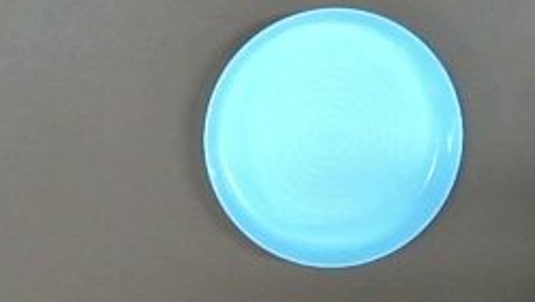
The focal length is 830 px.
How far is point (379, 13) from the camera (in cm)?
60.5
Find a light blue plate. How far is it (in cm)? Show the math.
Pixel: (332, 142)
Edge pixels: (204, 138), (463, 138)
Apparent size = 463 - 204 = 259 px
Real size: about 18.8 cm
Distance = focal length * real size / apparent size = 830 * 18.8 / 259 = 60.2 cm
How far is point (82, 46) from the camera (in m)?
0.600
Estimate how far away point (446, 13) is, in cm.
60.6
